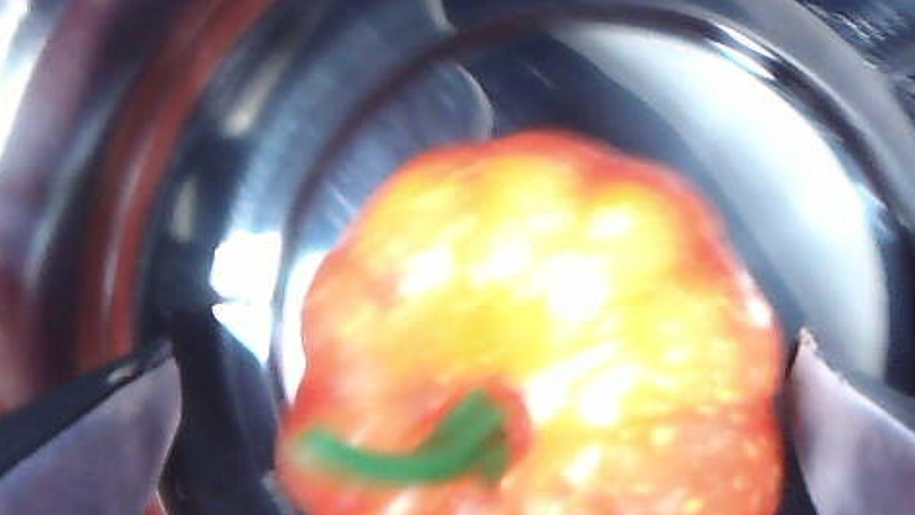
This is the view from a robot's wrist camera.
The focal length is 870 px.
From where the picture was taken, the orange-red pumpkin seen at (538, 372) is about 11.1 centimeters away.
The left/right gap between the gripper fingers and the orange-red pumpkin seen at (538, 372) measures 0.7 centimeters to the right.
